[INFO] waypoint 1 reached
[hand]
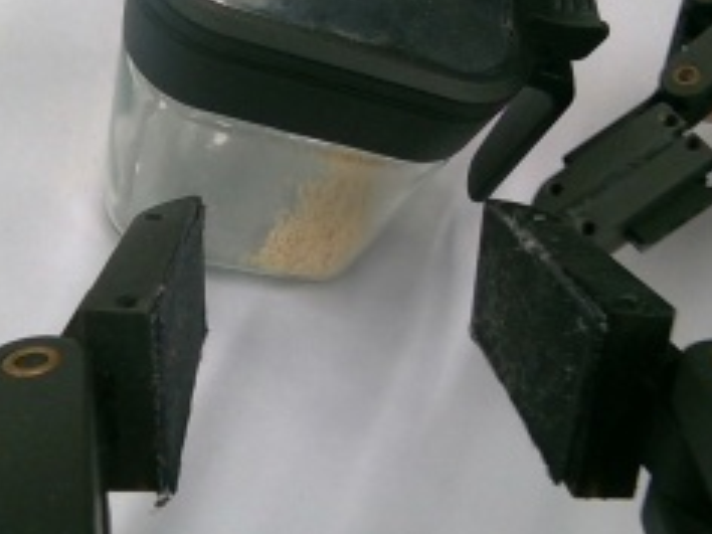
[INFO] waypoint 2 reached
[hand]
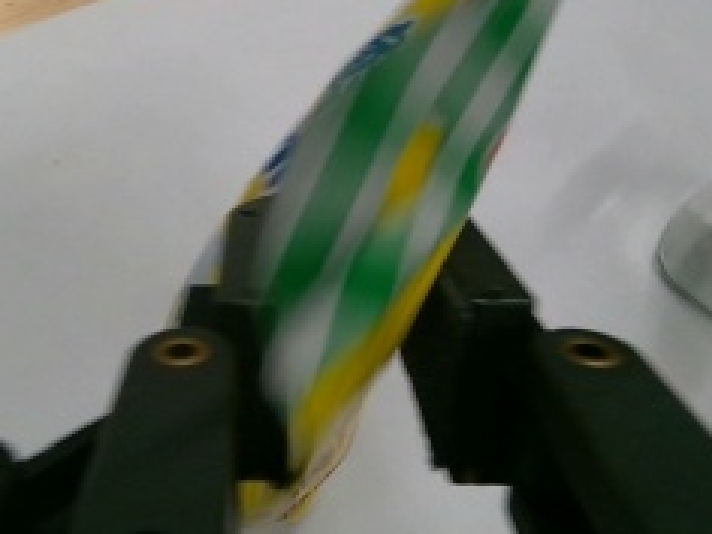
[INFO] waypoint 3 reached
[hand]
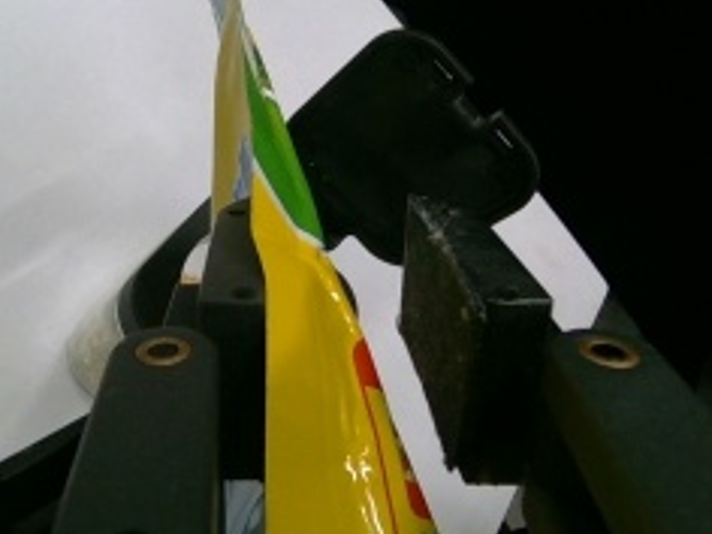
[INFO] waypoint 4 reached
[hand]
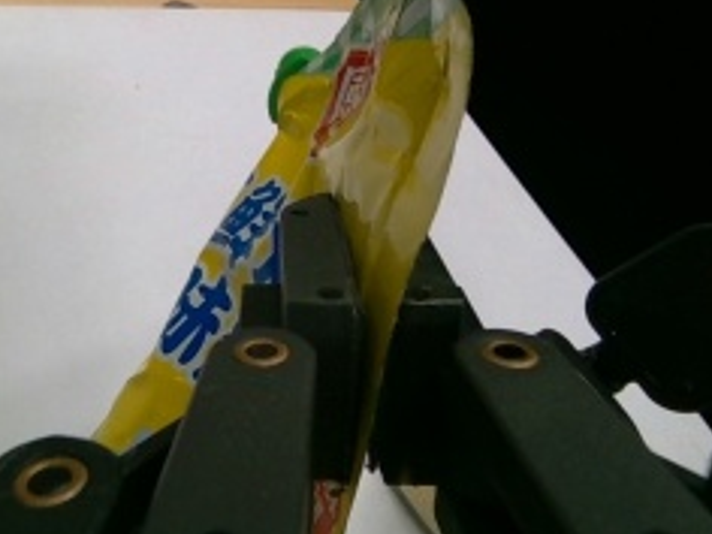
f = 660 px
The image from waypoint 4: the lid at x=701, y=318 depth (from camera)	31 cm.
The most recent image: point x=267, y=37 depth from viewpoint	44 cm.
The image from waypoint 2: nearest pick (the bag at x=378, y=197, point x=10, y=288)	The bag at x=378, y=197.
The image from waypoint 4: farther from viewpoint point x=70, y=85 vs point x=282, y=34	Point x=282, y=34.
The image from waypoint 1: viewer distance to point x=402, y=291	20 cm.
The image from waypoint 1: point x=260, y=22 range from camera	10 cm.
